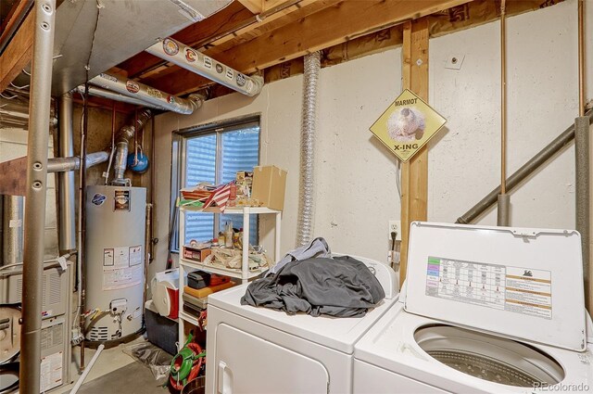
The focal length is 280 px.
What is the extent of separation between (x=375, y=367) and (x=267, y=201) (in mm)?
1340

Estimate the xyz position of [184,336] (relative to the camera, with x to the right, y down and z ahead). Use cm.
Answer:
(-88, 110, 217)

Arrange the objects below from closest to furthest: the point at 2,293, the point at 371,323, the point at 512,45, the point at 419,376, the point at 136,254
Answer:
the point at 419,376, the point at 371,323, the point at 512,45, the point at 2,293, the point at 136,254

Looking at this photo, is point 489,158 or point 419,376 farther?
point 489,158

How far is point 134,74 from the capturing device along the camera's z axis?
102 inches

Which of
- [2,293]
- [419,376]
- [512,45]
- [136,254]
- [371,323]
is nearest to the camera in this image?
[419,376]

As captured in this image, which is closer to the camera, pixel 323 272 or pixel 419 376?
pixel 419 376

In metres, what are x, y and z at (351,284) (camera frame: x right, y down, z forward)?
(0.26, 0.41, 1.31)

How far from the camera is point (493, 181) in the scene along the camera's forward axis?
147cm

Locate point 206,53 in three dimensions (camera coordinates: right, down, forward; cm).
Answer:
(-81, -128, 246)

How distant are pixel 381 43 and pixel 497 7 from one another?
2.04 ft

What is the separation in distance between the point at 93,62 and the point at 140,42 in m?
0.39

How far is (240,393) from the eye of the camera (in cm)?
123

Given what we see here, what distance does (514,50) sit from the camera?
4.69ft

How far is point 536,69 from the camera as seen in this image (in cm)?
138

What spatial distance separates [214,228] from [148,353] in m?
1.21

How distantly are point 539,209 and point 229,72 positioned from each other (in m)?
2.13

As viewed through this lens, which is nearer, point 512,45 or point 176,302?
point 512,45

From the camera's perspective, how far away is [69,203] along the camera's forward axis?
2.45 meters

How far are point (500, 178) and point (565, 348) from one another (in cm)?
78

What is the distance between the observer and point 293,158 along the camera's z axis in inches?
85.4

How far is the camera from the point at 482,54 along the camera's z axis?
4.93 feet

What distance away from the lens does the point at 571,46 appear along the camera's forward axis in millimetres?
1308
